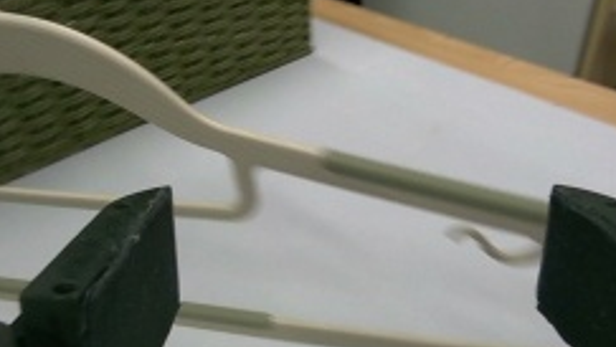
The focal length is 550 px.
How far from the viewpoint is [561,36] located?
1.44 metres

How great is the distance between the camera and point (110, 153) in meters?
0.42

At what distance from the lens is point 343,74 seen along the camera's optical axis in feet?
1.65

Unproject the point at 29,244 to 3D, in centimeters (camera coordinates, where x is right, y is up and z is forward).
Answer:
(-17.2, -4.4, 33.9)

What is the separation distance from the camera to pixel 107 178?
0.39 metres

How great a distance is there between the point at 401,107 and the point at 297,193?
0.14 metres

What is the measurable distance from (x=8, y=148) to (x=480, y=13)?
1.44 meters

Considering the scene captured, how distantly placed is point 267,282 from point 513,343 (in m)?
0.13

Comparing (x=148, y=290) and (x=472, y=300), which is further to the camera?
(x=472, y=300)

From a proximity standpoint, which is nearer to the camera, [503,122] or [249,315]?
[249,315]

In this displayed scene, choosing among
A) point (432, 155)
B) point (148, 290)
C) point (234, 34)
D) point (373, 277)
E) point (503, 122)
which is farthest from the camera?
point (234, 34)

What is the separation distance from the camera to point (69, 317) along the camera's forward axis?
0.07 meters

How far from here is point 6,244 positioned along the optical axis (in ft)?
1.12

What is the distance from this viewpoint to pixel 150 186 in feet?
1.25

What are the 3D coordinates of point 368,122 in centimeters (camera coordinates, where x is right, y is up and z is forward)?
(4.8, 4.0, 43.4)

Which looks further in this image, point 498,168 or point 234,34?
point 234,34

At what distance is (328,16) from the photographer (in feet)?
2.15

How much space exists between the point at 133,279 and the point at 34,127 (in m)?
0.35

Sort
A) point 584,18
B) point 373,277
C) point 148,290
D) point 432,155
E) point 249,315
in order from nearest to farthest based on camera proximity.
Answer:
point 148,290 < point 249,315 < point 373,277 < point 432,155 < point 584,18

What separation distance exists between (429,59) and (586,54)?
1067 mm

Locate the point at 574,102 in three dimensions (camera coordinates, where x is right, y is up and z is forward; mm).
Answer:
(231, 62, 477)

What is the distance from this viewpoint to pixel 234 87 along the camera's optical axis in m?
0.49

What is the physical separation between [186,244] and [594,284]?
27.6cm
